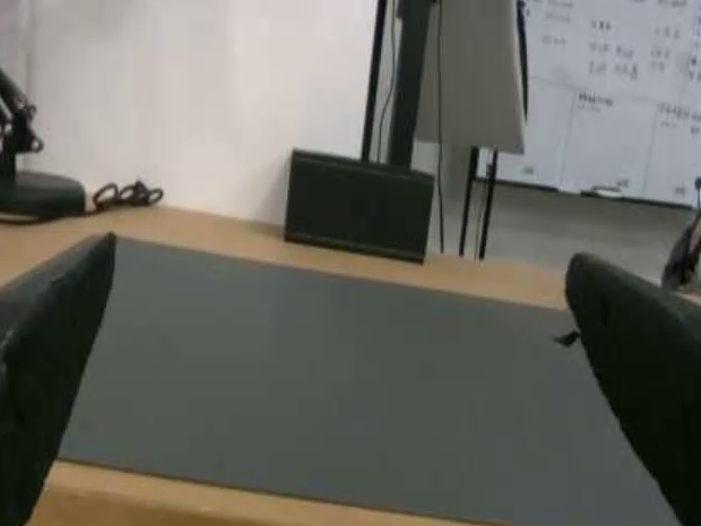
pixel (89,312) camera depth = 11cm
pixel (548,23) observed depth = 277cm
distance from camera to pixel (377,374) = 38cm
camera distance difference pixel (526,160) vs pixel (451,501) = 257cm
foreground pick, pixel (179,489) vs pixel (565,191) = pixel (179,489)
